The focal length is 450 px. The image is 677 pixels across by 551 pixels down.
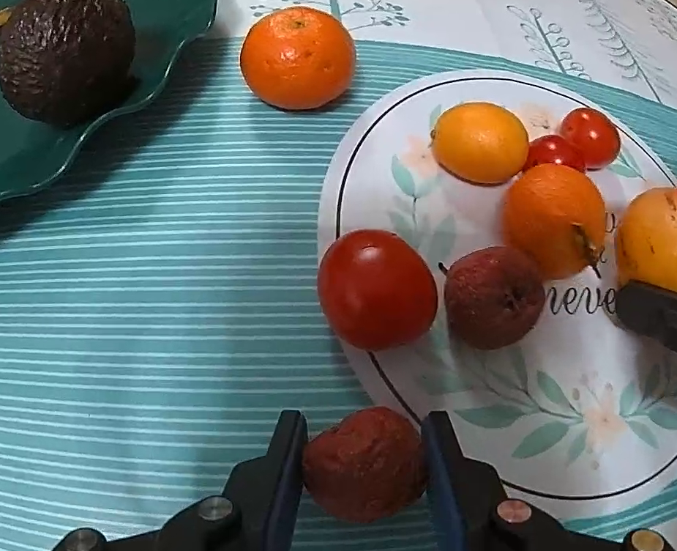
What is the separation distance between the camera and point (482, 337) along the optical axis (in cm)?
12.7

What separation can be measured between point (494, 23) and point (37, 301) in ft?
0.879

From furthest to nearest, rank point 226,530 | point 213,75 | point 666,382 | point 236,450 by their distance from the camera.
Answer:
point 213,75 → point 666,382 → point 236,450 → point 226,530

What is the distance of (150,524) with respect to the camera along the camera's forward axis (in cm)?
11.0

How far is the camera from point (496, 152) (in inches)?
5.93

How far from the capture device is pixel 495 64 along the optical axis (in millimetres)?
206

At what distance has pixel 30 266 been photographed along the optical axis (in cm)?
13.9

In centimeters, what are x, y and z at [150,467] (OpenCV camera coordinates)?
(-5.7, 5.6, 11.8)

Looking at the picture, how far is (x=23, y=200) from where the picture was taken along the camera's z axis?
0.150 meters

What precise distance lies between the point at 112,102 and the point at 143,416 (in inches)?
4.75

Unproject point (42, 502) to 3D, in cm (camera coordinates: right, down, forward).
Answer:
(-9.6, 7.0, 10.8)

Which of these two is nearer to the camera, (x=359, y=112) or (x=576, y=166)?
(x=576, y=166)

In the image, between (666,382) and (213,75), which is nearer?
(666,382)

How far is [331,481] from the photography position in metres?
0.099

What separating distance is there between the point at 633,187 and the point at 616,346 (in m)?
0.088

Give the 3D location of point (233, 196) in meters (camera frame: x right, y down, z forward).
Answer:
(-0.038, -0.029, 0.158)

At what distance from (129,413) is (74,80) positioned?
0.386 ft

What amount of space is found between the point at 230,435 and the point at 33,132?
156 millimetres

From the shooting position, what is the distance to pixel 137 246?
0.480 ft

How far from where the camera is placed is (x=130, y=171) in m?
0.159

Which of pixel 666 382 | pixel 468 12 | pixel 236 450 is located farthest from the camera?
pixel 468 12

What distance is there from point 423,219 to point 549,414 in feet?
0.269
